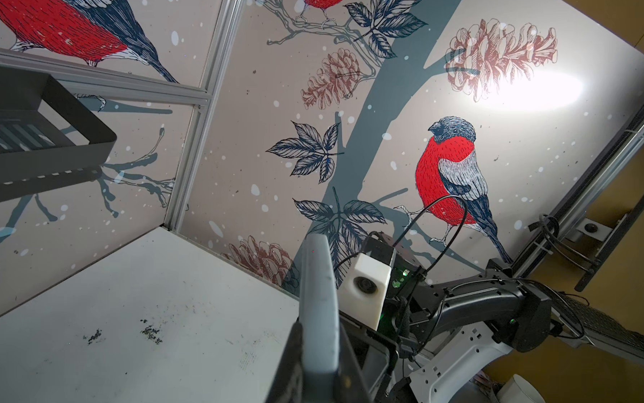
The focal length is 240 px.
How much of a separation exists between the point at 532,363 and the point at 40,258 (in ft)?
4.304

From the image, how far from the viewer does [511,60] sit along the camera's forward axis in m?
0.564

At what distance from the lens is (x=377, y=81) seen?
2.004ft

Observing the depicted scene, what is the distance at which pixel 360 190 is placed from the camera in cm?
70.4

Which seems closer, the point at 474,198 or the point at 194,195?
the point at 474,198

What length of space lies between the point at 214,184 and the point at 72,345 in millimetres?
461

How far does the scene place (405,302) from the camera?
32.6 centimetres

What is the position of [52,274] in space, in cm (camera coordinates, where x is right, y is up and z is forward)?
(-56.2, -14.1, 49.5)

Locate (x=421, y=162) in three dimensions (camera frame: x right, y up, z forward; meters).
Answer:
(0.267, 0.099, 0.658)

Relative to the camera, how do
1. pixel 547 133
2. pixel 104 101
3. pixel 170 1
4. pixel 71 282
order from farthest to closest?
pixel 547 133 > pixel 71 282 > pixel 170 1 > pixel 104 101

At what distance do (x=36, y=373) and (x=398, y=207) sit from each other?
0.784 meters

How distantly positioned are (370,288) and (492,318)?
0.300 metres

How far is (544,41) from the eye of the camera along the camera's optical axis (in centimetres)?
54.6

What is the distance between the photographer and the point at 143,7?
0.425m

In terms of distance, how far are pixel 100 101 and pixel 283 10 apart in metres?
0.452

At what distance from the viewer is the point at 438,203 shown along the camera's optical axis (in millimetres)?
690

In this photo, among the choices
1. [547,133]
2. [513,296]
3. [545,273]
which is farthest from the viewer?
[545,273]

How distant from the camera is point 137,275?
0.595 m

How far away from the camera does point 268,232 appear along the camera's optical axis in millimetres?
792

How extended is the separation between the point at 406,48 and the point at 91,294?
876 millimetres

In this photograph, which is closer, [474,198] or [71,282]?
[71,282]

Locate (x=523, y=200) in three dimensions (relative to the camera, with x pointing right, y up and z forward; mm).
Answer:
(548, 4, 675)

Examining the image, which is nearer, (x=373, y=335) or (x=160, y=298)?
(x=373, y=335)
